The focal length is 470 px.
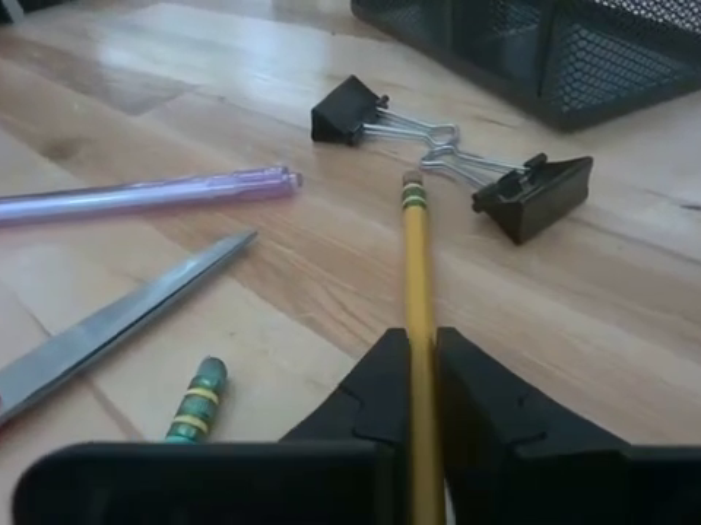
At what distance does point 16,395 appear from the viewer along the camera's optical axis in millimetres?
90

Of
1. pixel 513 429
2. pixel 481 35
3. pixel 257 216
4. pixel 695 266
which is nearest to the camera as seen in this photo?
pixel 513 429

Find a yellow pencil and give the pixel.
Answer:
(415,270)

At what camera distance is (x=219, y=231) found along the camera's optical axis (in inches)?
4.87

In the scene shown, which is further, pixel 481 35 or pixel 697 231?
pixel 481 35

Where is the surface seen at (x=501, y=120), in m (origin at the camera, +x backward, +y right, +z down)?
(-0.153, 0.049, -0.047)

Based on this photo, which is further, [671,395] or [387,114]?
[387,114]

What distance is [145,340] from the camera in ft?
0.329

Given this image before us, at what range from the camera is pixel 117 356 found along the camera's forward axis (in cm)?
9.8

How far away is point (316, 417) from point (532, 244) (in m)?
0.070

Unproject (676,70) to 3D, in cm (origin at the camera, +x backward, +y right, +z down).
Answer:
(-16.1, 11.6, -6.8)

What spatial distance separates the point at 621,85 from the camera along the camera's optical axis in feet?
0.512

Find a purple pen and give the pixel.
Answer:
[111,197]

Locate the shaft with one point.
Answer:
[419,350]

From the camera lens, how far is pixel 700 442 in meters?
0.074

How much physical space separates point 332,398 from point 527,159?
85mm

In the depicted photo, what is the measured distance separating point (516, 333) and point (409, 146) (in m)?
0.074

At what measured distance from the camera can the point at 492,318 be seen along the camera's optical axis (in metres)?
0.096

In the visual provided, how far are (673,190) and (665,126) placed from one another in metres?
0.036

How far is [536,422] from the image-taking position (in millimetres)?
63
